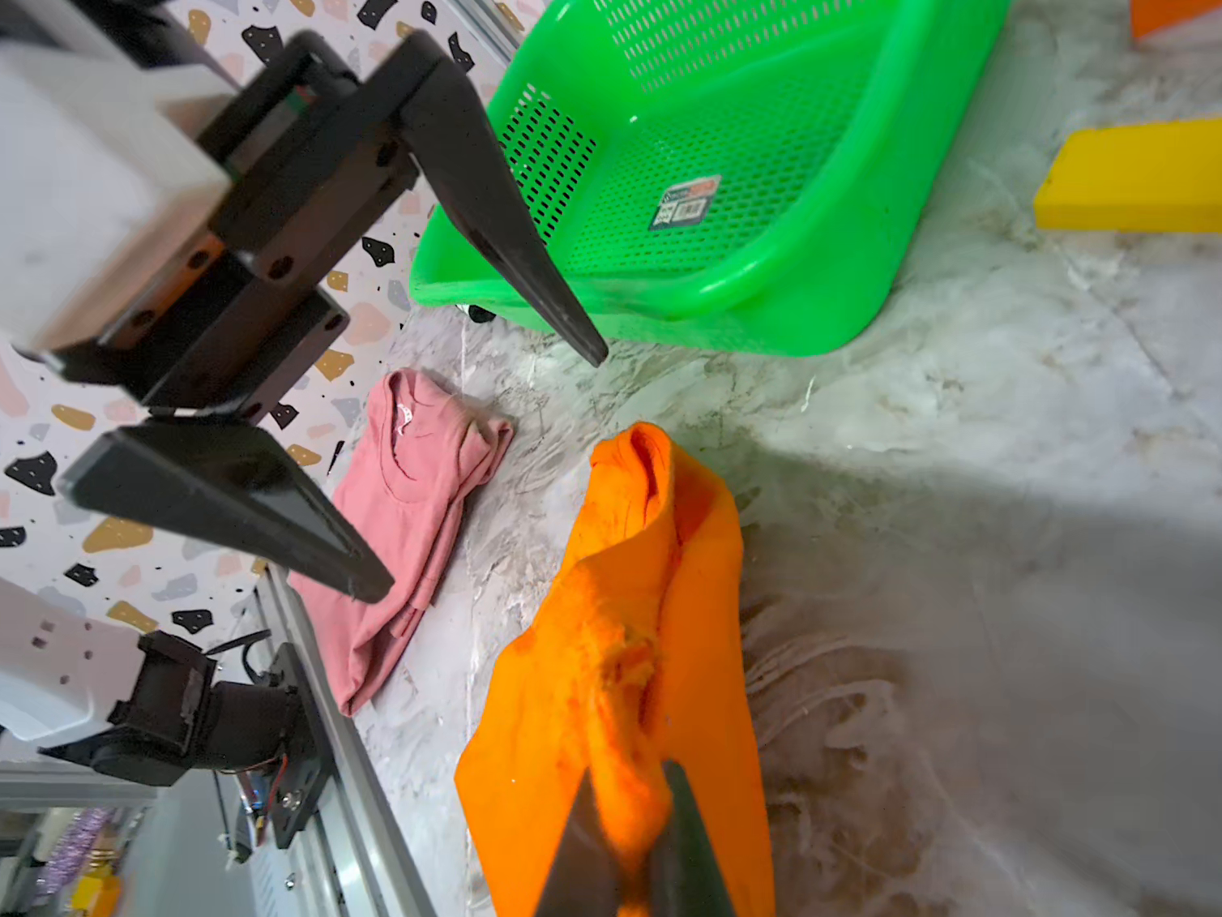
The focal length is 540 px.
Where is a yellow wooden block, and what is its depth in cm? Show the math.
Pixel: (1158, 175)
Edge pixels: (1165, 123), (1174, 231)
Size in pixels = √((1174 - 1165)² + (231 - 123)²) = 108 px
Real size ≈ 3.4 cm
Distance from the camera = focal length × real size / size in pixels = 540 × 3.4 / 108 = 17.0 cm
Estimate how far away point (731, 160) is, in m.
0.354
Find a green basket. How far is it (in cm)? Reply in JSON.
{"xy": [790, 97], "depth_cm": 33.8}
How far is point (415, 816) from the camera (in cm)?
33.4
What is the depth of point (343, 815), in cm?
38.6
